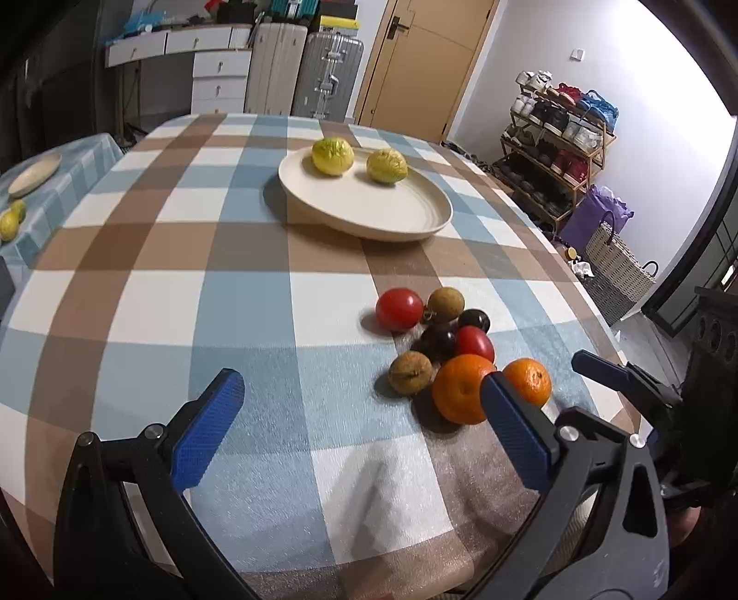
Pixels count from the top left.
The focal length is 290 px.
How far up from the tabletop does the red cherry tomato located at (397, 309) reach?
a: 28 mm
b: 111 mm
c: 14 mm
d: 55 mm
a

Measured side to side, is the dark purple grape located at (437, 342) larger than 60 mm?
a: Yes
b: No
b

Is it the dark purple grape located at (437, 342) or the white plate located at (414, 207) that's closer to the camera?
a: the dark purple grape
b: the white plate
a

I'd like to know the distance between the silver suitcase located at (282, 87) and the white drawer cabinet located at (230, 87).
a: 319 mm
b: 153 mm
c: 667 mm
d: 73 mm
a

